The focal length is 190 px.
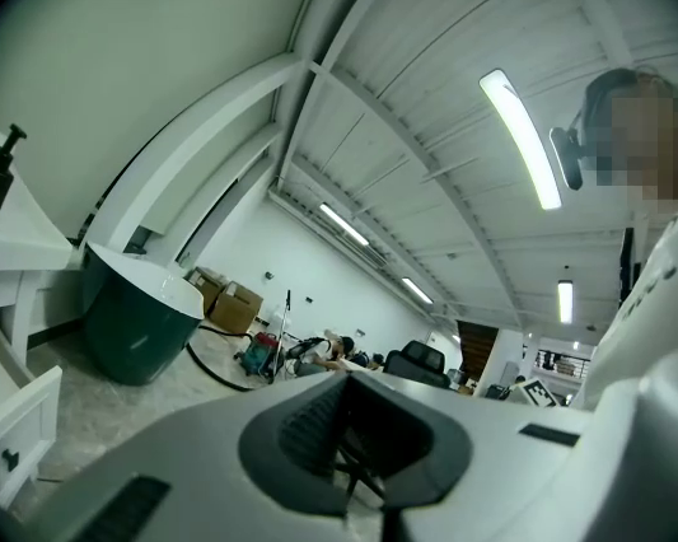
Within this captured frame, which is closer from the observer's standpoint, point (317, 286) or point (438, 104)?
point (438, 104)

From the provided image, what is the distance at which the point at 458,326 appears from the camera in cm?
457.9

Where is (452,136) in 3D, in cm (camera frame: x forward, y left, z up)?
(142.9, -104.2, 127.7)

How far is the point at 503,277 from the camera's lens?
2.453 meters

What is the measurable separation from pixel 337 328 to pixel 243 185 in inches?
137.35

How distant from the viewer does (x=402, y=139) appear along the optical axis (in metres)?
1.599

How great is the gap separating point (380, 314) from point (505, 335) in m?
3.197

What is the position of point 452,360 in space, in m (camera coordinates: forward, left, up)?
(4.620, -3.189, -2.550)

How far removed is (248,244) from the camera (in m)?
3.909

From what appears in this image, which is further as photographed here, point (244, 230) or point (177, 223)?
point (244, 230)

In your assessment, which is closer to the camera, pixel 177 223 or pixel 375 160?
pixel 177 223

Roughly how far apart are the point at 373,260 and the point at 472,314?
2749 mm

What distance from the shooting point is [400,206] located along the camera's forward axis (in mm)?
2743

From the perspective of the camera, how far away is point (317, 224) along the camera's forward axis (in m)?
4.200

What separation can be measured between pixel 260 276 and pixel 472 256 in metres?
4.056

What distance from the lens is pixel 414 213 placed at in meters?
2.678

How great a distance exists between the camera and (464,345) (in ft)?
14.623

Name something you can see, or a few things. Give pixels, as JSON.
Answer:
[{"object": "dark green tub", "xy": [136, 322]}]
